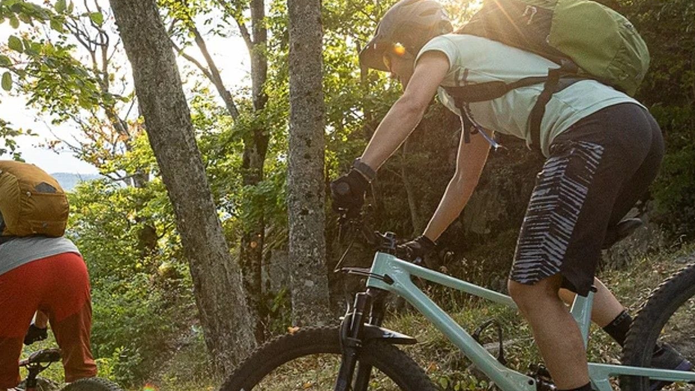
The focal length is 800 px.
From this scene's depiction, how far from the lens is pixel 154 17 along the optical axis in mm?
8396

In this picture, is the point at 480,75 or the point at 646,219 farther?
the point at 646,219

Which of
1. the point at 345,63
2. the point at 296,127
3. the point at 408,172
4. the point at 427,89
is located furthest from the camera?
the point at 345,63

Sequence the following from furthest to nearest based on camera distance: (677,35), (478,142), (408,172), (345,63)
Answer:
(345,63)
(408,172)
(677,35)
(478,142)

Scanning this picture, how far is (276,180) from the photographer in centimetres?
1582

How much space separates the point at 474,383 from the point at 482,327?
2492 mm

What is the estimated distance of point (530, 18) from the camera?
10.3 ft

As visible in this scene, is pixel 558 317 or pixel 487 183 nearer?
pixel 558 317

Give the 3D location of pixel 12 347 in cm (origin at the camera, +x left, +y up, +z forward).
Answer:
(178, -81, 438)

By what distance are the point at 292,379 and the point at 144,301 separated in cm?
1871

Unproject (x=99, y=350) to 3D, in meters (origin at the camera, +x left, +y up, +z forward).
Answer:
(6.34, -3.98, 20.95)

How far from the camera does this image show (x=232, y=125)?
60.3 feet

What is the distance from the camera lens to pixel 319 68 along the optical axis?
35.7ft

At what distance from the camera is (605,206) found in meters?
2.95

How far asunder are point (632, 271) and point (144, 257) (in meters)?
19.5

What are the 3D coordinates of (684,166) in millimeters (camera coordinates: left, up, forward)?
(-5436, 465, 12519)

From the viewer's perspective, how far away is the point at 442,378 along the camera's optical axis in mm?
5532

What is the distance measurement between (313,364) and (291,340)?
0.59 m

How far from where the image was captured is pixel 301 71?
10.8 m

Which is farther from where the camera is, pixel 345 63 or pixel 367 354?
pixel 345 63

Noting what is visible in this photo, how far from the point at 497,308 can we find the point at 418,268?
85.8 inches

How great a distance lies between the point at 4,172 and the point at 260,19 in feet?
68.4

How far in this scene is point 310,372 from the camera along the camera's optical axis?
164 inches
